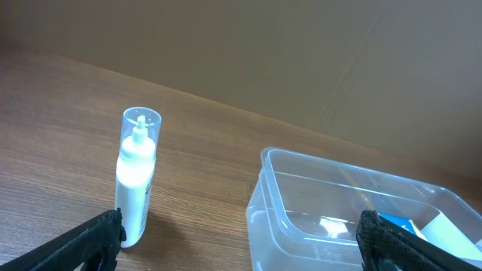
> If the image were mistakenly rotated 180 degrees, which side of centre would the bottle @ (x=141, y=121) land on, left or right?
right
> Would tapping the container @ (x=315, y=191) from the left move it closer to the middle of the image?
no
> If the bottle @ (x=141, y=121) swapped spots with whatever lies at the centre of the frame, would the bottle @ (x=141, y=121) head right or left?
right
